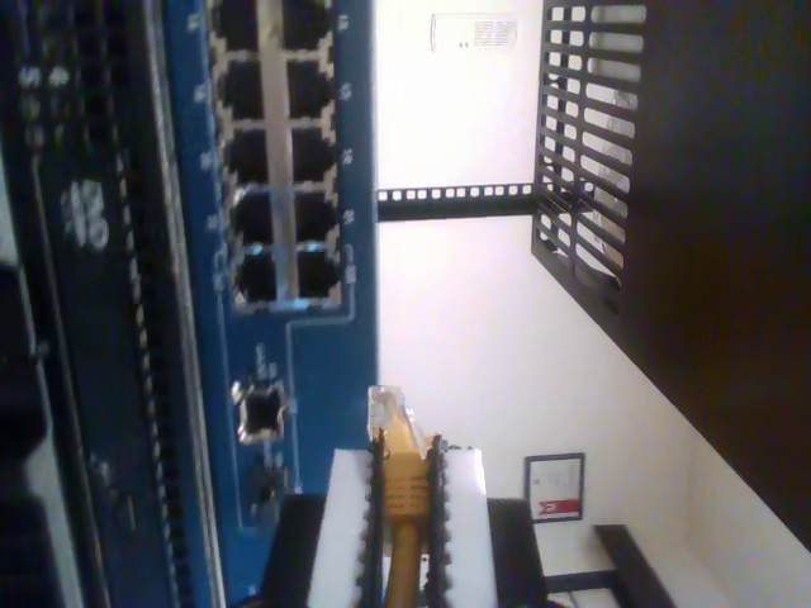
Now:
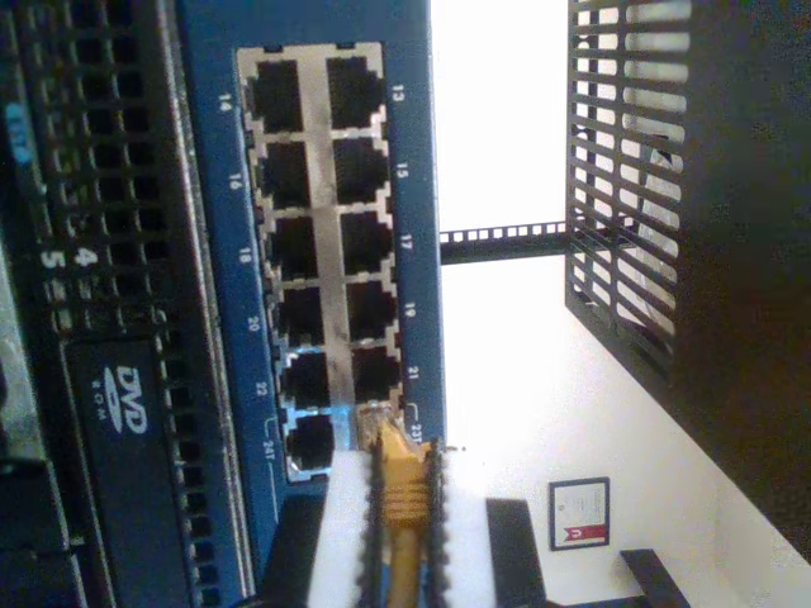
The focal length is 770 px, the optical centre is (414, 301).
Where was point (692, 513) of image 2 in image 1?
[665, 491]
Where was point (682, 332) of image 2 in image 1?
[634, 264]
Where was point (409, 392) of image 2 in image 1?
[347, 234]
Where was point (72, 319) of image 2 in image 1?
[45, 136]
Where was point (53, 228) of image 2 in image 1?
[31, 48]
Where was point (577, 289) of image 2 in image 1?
[543, 237]
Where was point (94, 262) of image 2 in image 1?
[65, 82]
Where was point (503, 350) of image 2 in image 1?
[487, 324]
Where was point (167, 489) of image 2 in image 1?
[126, 301]
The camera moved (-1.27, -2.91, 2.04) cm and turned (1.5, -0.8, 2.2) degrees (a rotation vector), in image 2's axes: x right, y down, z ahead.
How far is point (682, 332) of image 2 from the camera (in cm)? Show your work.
Match in image 1: (634, 264)
Lens distortion: small
With the camera's turn undone = (634, 264) rotated by (-1.5, 0.8, -2.2) degrees = (644, 275)
Disparity in y = 275 - 332 = -57 px
Pixels from centre = 275 - 301 = -26 px
Depth = (focal length · move down - pixels from centre · move ahead) / disparity = (770 · (-2.91) - (-26) · 2.04) / (-57) = (-2240.7 - (-53.04)) / (-57) = -2187.66 / (-57) = 38.4 cm
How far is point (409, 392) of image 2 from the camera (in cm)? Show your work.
Match in image 1: (347, 234)
Lens distortion: small
With the camera's turn undone = (347, 234) rotated by (-1.5, 0.8, -2.2) degrees = (356, 257)
Disparity in y = 257 - 392 = -135 px
Pixels from centre = 257 - 301 = -44 px
Depth = (focal length · move down - pixels from centre · move ahead) / disparity = (770 · (-2.91) - (-44) · 2.04) / (-135) = (-2240.7 - (-89.76)) / (-135) = -2150.94 / (-135) = 15.9 cm
